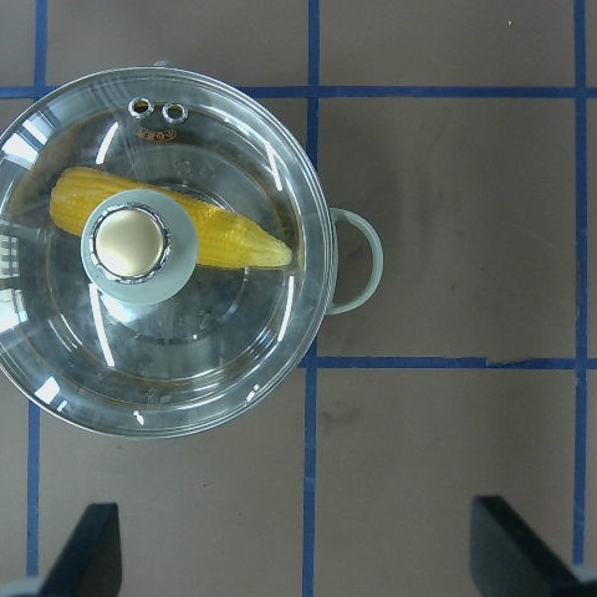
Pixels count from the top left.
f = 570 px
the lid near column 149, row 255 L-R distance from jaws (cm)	6.6 left
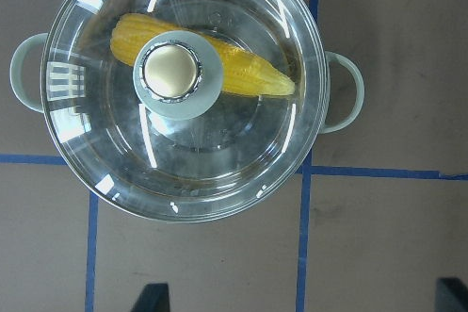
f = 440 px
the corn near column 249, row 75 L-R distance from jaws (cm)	3.0 left
